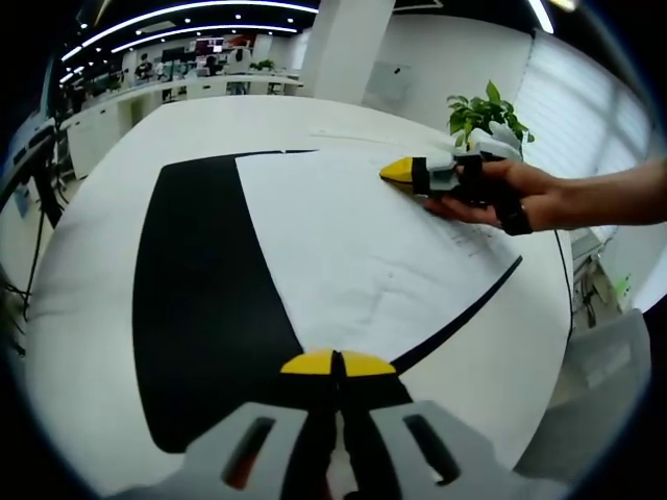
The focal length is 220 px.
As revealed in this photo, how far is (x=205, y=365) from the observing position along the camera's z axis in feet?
0.323

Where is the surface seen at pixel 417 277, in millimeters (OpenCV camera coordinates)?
(70, 24, 180)

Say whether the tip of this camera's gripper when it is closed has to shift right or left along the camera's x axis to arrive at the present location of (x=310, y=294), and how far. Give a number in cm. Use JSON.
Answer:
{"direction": "left", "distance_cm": 2.2}

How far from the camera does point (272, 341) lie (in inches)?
4.79

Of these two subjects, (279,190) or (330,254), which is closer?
(330,254)

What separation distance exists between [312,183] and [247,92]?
16.076 ft

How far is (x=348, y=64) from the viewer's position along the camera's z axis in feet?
6.636

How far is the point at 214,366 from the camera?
0.100 metres

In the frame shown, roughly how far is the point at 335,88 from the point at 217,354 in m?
3.026

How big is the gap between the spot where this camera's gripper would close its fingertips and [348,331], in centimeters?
2.1

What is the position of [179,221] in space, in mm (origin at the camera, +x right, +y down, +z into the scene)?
(-146, -27, 166)

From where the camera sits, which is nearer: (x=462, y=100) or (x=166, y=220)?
(x=166, y=220)

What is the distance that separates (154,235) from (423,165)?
0.286 m

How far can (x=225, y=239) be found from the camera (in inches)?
6.56

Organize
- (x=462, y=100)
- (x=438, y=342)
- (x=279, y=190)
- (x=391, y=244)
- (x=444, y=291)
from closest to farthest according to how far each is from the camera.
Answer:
(x=438, y=342)
(x=444, y=291)
(x=391, y=244)
(x=279, y=190)
(x=462, y=100)

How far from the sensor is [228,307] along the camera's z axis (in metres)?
0.128

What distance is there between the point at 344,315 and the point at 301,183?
16.4 cm

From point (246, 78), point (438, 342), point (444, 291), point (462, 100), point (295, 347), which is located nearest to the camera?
point (295, 347)

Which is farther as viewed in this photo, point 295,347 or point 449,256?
point 449,256

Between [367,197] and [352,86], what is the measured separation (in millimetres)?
2988

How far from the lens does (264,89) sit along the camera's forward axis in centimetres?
360.9

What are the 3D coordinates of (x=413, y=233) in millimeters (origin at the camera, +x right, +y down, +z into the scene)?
(81, -17, 222)

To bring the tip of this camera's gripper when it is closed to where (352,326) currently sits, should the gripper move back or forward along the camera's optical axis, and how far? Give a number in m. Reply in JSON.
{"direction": "forward", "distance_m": 0.022}

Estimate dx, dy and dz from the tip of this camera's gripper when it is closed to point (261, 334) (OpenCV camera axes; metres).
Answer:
(-0.050, -0.006, 0.007)

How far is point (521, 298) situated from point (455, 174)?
0.611 feet

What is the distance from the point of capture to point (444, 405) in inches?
4.31

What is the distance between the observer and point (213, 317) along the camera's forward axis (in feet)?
0.394
